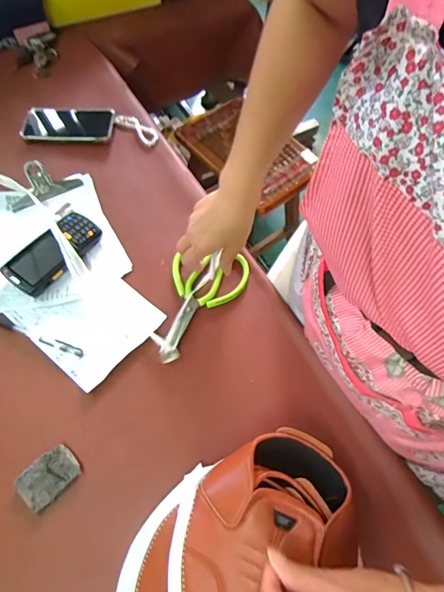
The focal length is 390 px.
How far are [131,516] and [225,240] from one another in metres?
0.352

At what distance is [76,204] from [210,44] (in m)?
0.685

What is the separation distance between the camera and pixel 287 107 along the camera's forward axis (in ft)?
1.397

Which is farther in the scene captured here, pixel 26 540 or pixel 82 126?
pixel 82 126

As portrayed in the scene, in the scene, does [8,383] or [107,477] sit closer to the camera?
[107,477]

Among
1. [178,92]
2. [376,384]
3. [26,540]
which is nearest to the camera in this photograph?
[376,384]

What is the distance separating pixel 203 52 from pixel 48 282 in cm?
81.9

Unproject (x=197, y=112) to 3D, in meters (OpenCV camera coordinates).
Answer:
(-0.113, -0.858, 1.821)

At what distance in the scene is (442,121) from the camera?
0.163m

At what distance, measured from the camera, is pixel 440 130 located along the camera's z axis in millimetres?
164

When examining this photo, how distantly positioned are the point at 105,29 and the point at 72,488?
1.002 meters

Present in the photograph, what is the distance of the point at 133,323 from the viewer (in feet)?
1.861

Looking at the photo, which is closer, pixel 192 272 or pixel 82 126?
pixel 192 272

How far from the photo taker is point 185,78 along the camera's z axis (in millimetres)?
1074

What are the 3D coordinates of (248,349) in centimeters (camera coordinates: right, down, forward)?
(3.9, 7.8, 56.2)

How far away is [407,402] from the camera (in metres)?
0.341

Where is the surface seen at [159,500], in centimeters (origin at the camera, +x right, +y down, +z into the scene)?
(-7.4, 24.4, 46.9)

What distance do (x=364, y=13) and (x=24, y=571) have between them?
58.9 centimetres

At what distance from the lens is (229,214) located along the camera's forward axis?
0.486 meters

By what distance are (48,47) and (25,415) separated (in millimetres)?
763

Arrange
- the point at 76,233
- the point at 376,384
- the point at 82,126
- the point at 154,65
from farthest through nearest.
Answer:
the point at 154,65
the point at 82,126
the point at 76,233
the point at 376,384

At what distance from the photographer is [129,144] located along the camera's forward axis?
721mm

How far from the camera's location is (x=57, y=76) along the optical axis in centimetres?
82.1
